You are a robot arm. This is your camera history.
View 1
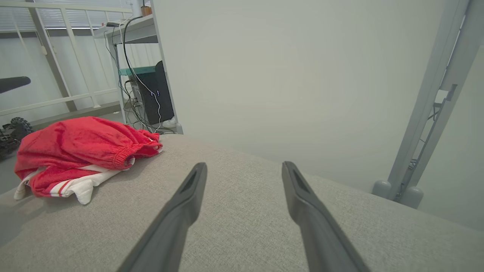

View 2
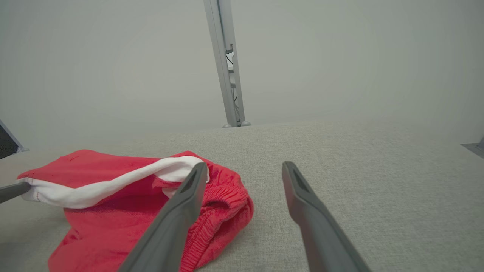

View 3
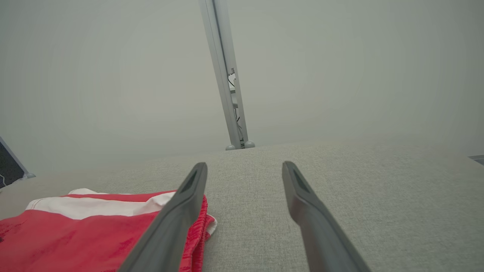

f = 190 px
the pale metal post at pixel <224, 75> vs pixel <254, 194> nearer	pixel <254, 194>
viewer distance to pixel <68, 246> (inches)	8
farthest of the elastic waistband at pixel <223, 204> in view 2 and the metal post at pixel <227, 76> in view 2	metal post
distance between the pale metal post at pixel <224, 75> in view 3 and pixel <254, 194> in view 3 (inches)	19
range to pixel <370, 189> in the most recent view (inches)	9
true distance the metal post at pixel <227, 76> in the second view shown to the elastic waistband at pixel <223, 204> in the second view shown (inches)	22
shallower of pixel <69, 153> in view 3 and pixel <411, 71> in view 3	pixel <411, 71> in view 3
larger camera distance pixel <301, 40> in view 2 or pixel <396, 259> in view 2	pixel <301, 40> in view 2
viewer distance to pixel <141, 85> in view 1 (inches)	54
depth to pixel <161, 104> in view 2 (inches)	27
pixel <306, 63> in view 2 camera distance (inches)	23
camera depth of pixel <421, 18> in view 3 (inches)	19
